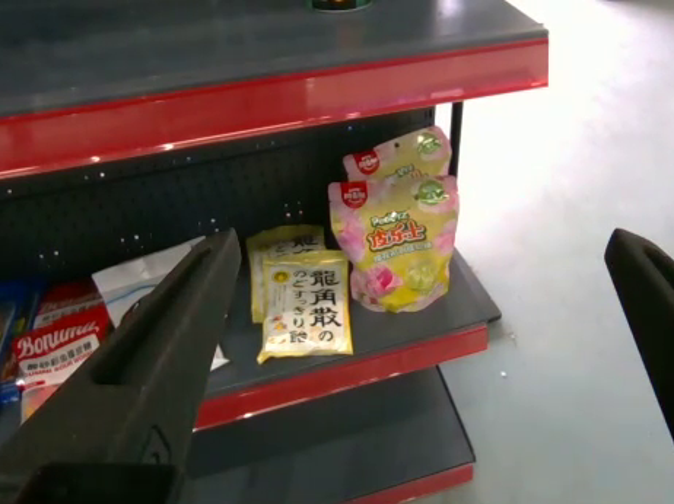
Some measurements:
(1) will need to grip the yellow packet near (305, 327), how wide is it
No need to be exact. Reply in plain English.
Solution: 0.12 meters or so.
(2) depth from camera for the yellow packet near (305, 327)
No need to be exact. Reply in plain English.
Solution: Roughly 0.69 meters.
